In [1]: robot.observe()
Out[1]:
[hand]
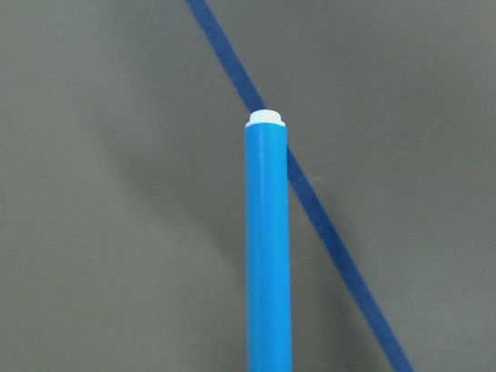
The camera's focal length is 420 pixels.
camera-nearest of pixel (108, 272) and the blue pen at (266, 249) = the blue pen at (266, 249)
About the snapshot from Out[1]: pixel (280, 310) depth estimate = 14.4 centimetres
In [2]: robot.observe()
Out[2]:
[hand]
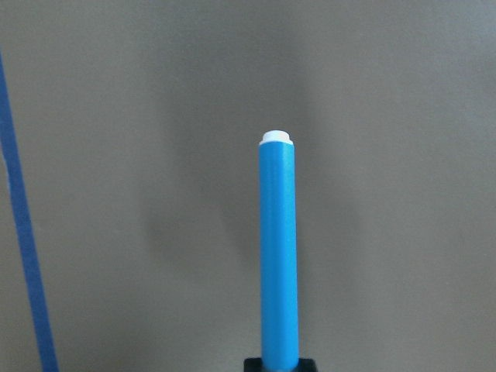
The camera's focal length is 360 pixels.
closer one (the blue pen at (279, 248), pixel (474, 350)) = the blue pen at (279, 248)
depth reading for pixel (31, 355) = 23.3 centimetres
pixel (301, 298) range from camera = 24.7 centimetres
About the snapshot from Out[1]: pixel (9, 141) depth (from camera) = 26.0 centimetres
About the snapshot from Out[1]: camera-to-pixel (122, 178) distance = 25.7 centimetres
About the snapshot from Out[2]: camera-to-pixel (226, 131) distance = 24.3 centimetres
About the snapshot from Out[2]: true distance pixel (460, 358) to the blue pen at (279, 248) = 20.8 centimetres
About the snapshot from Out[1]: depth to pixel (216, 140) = 25.4 centimetres
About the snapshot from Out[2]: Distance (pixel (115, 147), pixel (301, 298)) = 16.3 centimetres
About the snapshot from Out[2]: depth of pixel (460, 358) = 25.5 centimetres
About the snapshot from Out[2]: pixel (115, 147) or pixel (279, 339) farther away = pixel (115, 147)
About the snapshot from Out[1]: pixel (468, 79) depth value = 24.7 centimetres
